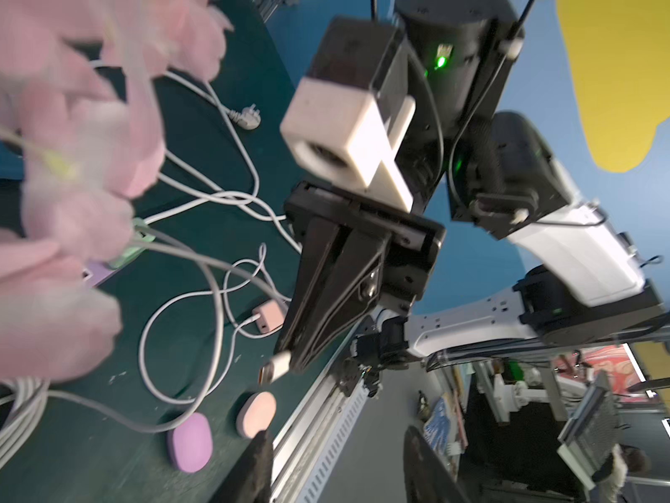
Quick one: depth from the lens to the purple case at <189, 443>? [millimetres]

~320 millimetres.

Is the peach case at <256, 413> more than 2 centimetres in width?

Yes.

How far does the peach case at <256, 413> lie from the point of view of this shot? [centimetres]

~38.6 centimetres.

